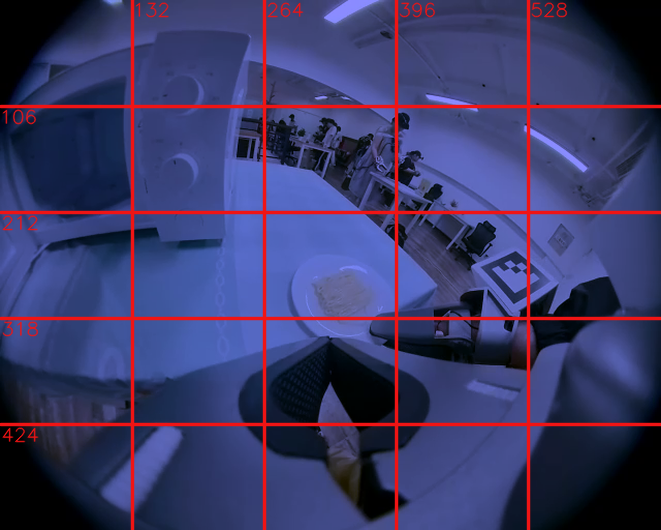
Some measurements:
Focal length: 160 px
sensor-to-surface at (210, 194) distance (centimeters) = 15
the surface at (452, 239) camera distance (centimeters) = 370
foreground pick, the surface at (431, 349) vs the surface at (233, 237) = surface at (431, 349)
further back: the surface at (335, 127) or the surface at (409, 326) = surface at (335, 127)
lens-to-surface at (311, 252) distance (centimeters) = 26
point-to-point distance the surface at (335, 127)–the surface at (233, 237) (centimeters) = 449
